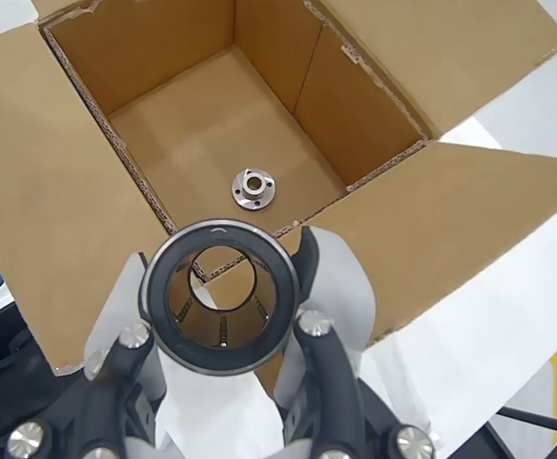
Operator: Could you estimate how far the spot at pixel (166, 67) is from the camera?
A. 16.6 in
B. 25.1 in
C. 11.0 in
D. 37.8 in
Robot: A
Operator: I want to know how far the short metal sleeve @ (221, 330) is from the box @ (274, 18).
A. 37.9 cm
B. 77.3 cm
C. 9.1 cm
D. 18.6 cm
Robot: A
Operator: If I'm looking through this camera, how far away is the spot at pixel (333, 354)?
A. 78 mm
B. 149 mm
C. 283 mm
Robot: A
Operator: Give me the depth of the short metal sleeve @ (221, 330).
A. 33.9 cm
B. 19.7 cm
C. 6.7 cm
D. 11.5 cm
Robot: D
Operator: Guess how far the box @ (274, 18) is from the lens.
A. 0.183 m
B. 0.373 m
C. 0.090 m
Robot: B
